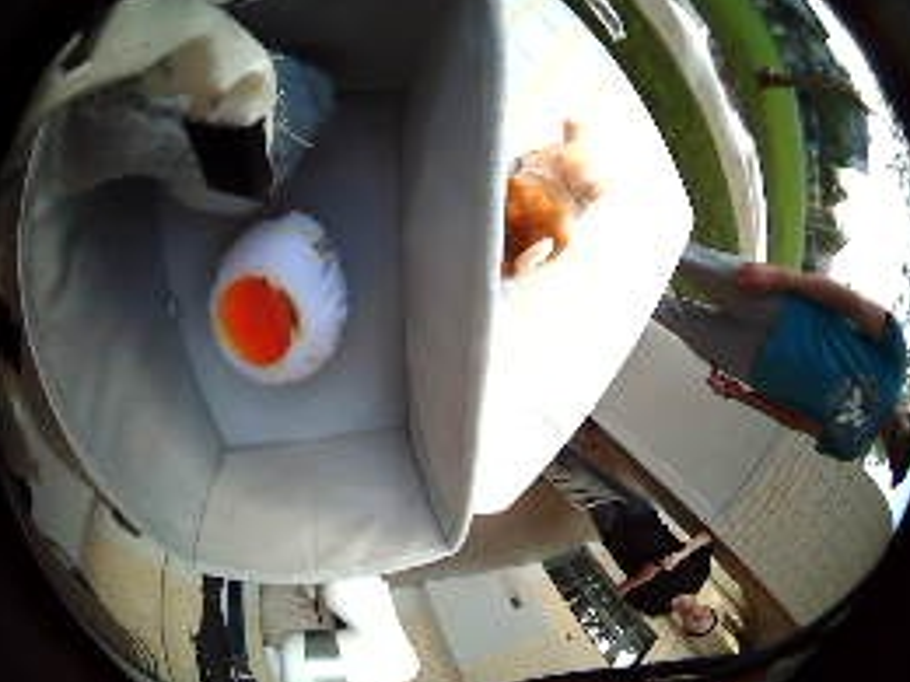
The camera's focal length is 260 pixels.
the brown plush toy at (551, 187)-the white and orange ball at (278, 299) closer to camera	white and orange ball
